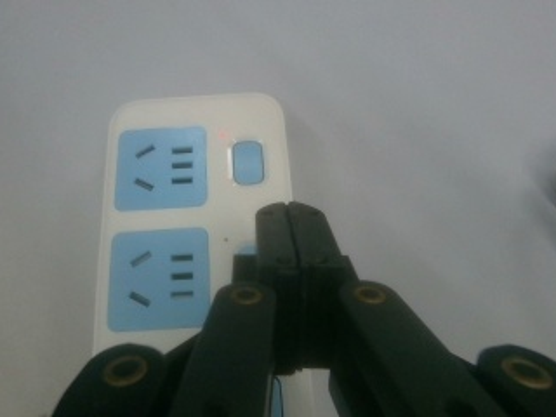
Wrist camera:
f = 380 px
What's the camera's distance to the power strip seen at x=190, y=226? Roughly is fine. 13 cm
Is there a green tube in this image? No
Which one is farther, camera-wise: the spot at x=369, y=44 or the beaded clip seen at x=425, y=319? I can't see the beaded clip here.
